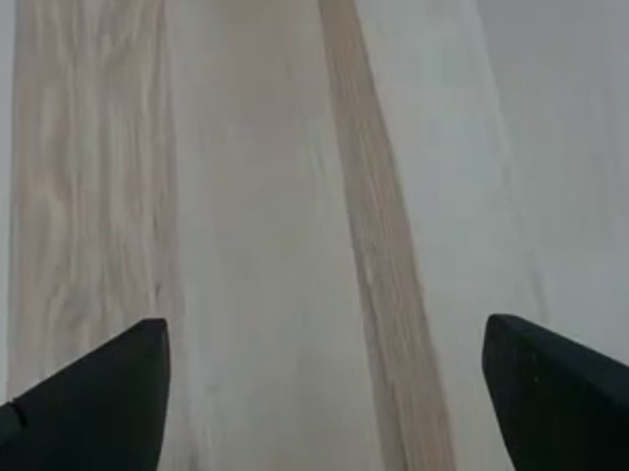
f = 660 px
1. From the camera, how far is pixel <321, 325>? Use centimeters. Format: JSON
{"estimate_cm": 16.2}
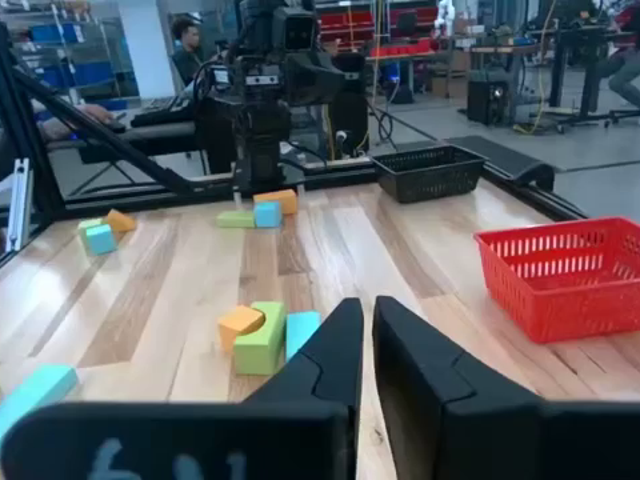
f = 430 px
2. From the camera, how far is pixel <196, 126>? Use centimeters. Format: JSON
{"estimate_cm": 112.7}
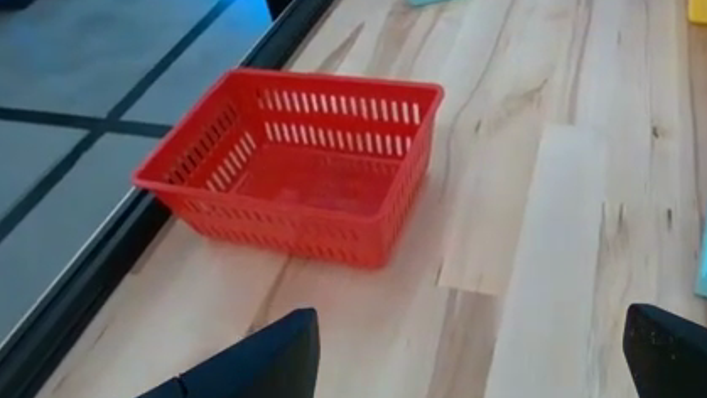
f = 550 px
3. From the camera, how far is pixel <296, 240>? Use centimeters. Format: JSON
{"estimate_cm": 31.1}
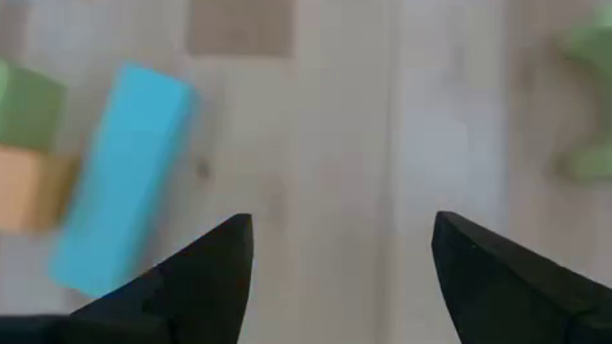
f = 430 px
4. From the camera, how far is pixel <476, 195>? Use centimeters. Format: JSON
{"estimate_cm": 17.1}
